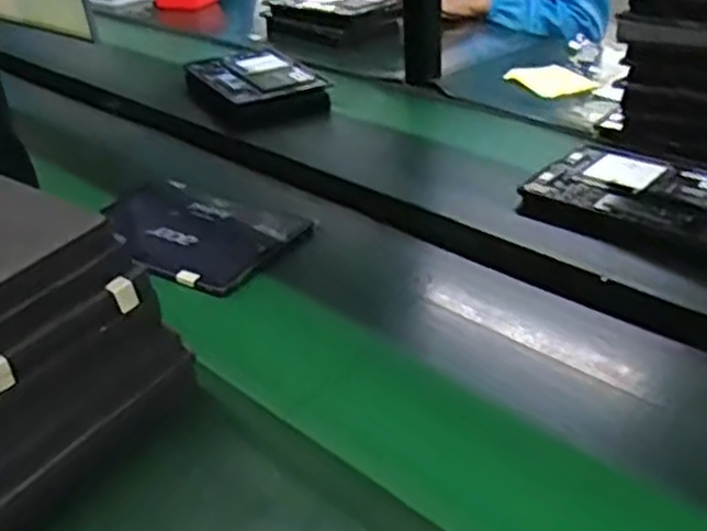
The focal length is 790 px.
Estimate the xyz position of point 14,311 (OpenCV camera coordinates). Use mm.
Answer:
(-219, 30, 500)

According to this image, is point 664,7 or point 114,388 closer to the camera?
point 114,388

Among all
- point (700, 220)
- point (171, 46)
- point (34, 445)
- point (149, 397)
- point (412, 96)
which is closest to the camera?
point (34, 445)

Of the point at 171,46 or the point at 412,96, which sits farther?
the point at 171,46

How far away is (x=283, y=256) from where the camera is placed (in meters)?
0.830

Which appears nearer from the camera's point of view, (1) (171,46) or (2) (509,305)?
(2) (509,305)

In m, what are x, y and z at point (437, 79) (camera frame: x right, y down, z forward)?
(0.130, -0.288, 1.237)

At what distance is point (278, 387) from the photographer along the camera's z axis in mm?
661

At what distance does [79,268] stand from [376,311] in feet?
1.015

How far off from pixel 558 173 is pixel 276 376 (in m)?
0.471

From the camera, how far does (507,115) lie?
1.237 meters

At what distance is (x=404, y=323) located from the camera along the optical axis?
743 mm

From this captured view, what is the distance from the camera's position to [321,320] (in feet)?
2.412

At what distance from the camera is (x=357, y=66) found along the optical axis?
142.2 cm

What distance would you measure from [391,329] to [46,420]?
0.327 metres

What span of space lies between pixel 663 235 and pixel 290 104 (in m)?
0.599

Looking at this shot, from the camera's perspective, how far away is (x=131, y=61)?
1883mm

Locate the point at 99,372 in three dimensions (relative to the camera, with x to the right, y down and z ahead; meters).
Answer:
(-0.180, 0.075, 0.550)

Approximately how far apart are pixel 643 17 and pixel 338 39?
61.9 centimetres

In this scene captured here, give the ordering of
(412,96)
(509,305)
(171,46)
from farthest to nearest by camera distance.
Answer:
(171,46), (412,96), (509,305)

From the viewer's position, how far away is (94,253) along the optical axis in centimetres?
53.9

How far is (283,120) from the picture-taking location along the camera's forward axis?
3.982 ft

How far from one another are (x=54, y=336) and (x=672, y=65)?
2.505 feet
